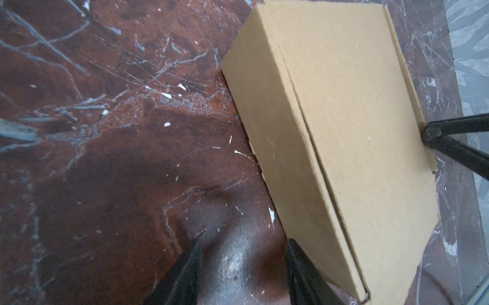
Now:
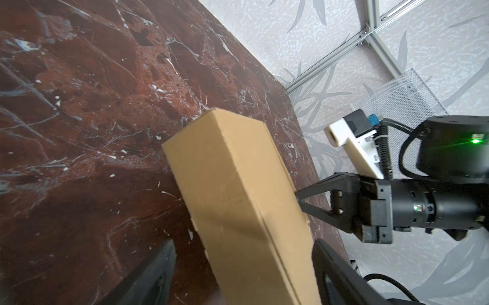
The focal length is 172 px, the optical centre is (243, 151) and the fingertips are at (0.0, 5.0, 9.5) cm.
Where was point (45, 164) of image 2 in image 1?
[78, 104]
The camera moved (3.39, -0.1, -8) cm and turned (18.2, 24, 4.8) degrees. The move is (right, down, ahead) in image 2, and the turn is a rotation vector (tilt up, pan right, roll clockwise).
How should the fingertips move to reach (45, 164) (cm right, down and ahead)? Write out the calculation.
Same point in image 1: (78, 104)
Lens distortion: small
With the camera's turn undone = (78, 104) rotated by (-18.2, -24, -4.8) degrees = (-165, 175)
Shift in x = -165 − 45 = -210 px
Pixels from centre = -165 − 243 = -408 px
Depth = (focal length × move right − pixels from centre × move ahead) / shift = (172 × 3.39 − (-408) × (-8)) / (-210) = (583.08 − 3264) / (-210) = -2680.92 / (-210) = 12.8 cm
Right of the camera = (x − centre x) × depth / focal length = (45 − 243) × 12.8 / 172 = -14.7 cm
Down from the camera = (y − centre y) × depth / focal length = (164 − 151) × 12.8 / 172 = 1.0 cm
From the fingertips = (right, down, depth) − fingertips = (-14.7, 1.0, 12.8) − (0.0, 5.0, 9.5) = (-14.7, -4.0, 3.3) cm
If I closed now, would that point be between the fingertips? no
